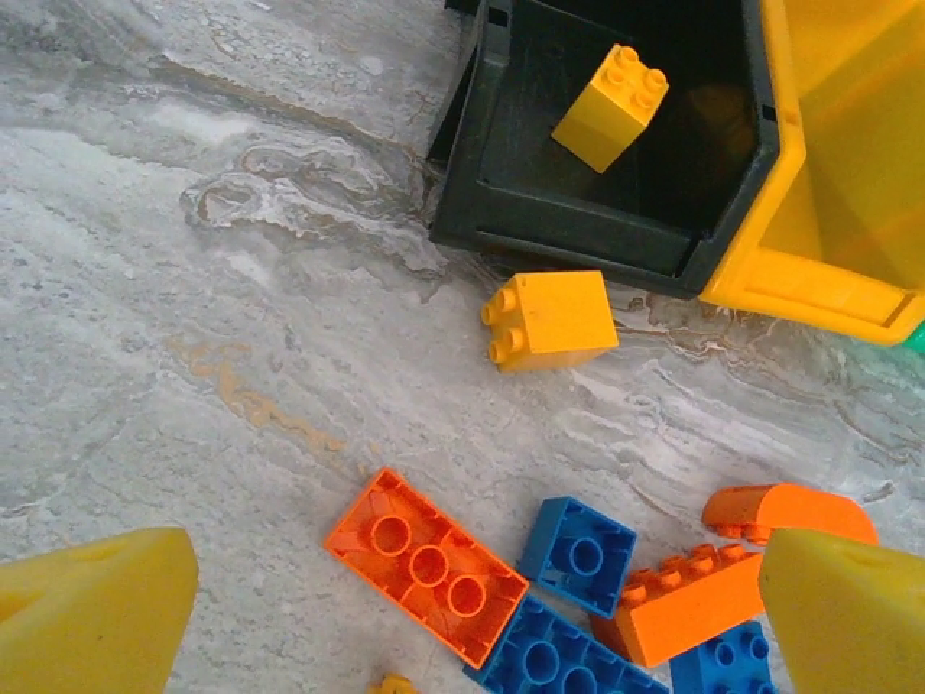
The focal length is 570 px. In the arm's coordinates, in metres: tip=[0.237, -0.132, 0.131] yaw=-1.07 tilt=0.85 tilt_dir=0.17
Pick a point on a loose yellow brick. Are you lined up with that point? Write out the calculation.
Loose yellow brick: at (549, 318)
Going straight down, the gripper lands at: (369, 555)
Error right in the image ≈ 0.059 m
Error up in the image ≈ 0.084 m
Image right, in the arm's axes = (cos(yaw), sin(yaw)) = (cos(-1.07), sin(-1.07)) = (0.480, -0.877)
Image up, in the arm's axes = (-sin(yaw), cos(yaw)) = (0.877, 0.480)
Move = error right · image right + error up · image up = 0.059 · (0.480, -0.877) + 0.084 · (0.877, 0.480) = (0.102, -0.011) m
Target = tip + move = (0.237, -0.132) + (0.102, -0.011) = (0.339, -0.143) m
Distance to move = √(0.102² + (-0.011)²) = 0.103 m
Lined up (within 0.02 m)? 0.103 ≥ 0.02, so no
